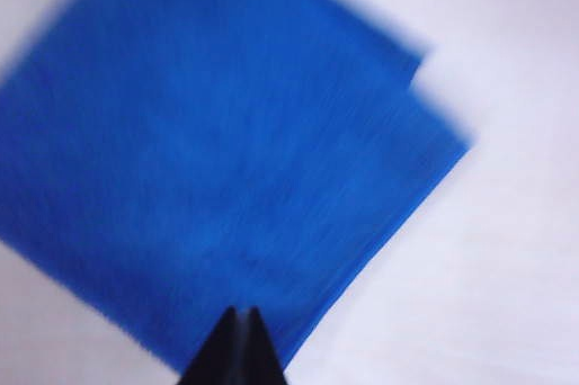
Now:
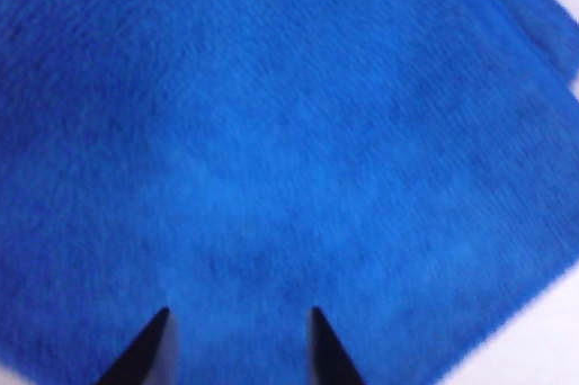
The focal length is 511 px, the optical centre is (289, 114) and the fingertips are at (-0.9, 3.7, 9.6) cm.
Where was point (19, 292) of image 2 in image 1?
[61, 221]
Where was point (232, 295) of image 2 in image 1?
[206, 217]
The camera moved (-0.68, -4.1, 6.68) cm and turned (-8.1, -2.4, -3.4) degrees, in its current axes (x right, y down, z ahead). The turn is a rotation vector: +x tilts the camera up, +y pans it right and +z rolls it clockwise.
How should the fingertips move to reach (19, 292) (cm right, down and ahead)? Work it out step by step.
Same point in image 1: (61, 221)
Lens distortion: small
Corrected for the turn = (61, 221) rotated by (8.1, 2.4, 3.4) degrees = (86, 134)
Parallax in y = 134 − 292 = -158 px
Pixels from centre = 134 − 114 = 20 px
Depth = (focal length × move down − pixels from centre × move ahead) / parallax = (511 × (-4.1) − 20 × 6.68) / (-158) = (-2095.1 − 133.6) / (-158) = -2228.7 / (-158) = 14.1 cm
Right of the camera = (x − centre x) × depth / focal length = (19 − 289) × 14.1 / 511 = -7.5 cm
Down from the camera = (y − centre y) × depth / focal length = (292 − 114) × 14.1 / 511 = 4.9 cm
Offset = (right, down, depth) − fingertips = (-7.5, 4.9, 14.1) − (-0.9, 3.7, 9.6) = (-6.6, 1.2, 4.5) cm
Would closing now pinch that exact spot? no
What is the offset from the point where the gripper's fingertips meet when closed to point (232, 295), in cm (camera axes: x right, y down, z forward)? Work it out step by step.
Same point in image 1: (206, 217)
Lens distortion: small
Corrected for the turn = (206, 217) rotated by (8.1, 2.4, 3.4) degrees = (225, 139)
Parallax in y = 139 − 295 = -156 px
Pixels from centre = 139 − 114 = 25 px
Depth = (focal length × move down − pixels from centre × move ahead) / parallax = (511 × (-4.1) − 25 × 6.68) / (-156) = (-2095.1 − 167) / (-156) = -2262.1 / (-156) = 14.5 cm
Right of the camera = (x − centre x) × depth / focal length = (232 − 289) × 14.5 / 511 = -1.6 cm
Down from the camera = (y − centre y) × depth / focal length = (295 − 114) × 14.5 / 511 = 5.1 cm
Offset = (right, down, depth) − fingertips = (-1.6, 5.1, 14.5) − (-0.9, 3.7, 9.6) = (-0.7, 1.4, 4.9) cm
Would closing now pinch that exact spot? no
